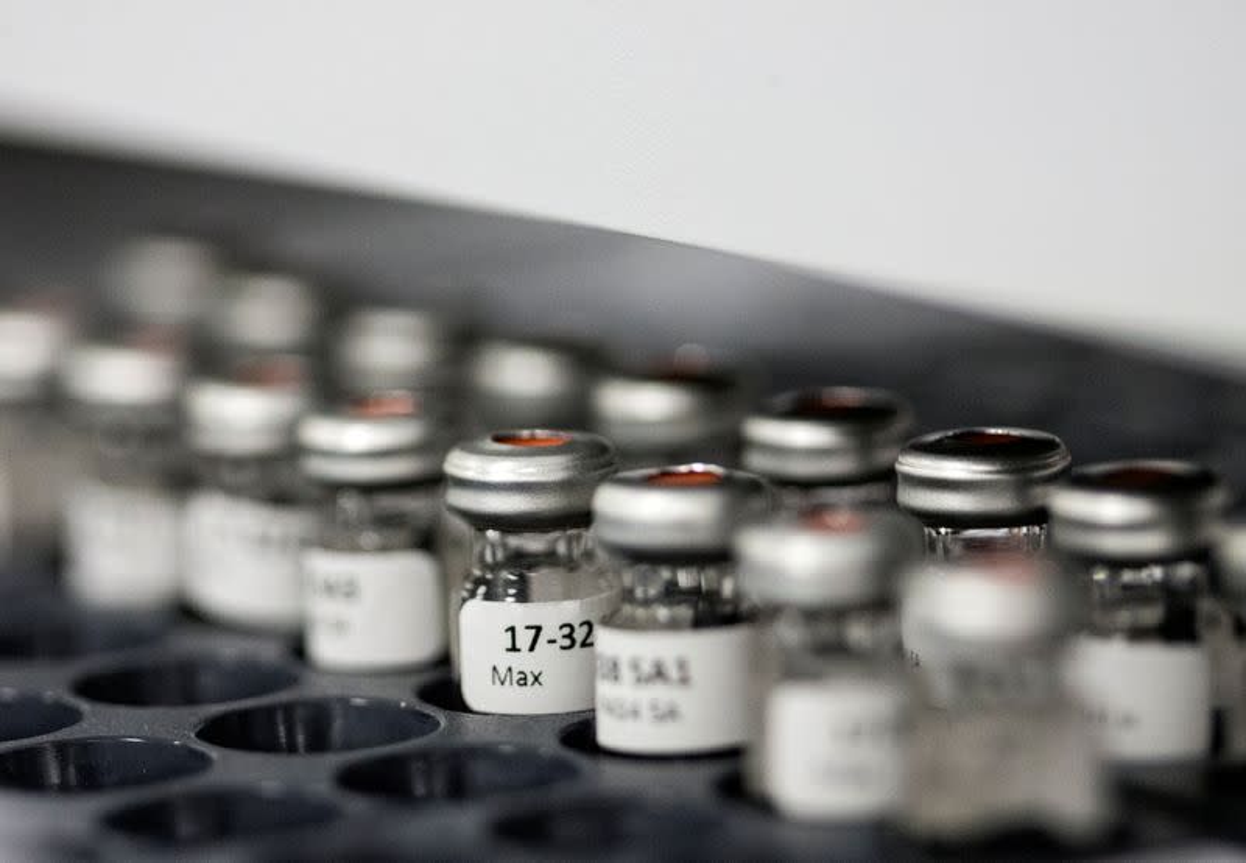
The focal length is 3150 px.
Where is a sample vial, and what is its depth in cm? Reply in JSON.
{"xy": [829, 659], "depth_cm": 19.4}
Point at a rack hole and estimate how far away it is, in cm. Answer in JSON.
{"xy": [316, 726], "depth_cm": 23.1}
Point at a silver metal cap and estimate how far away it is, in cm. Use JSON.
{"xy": [826, 556], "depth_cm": 19.0}
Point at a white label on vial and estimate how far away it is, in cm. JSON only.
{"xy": [673, 689], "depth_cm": 20.6}
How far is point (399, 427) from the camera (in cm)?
24.1
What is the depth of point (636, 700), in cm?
20.7
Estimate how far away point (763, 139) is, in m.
0.204
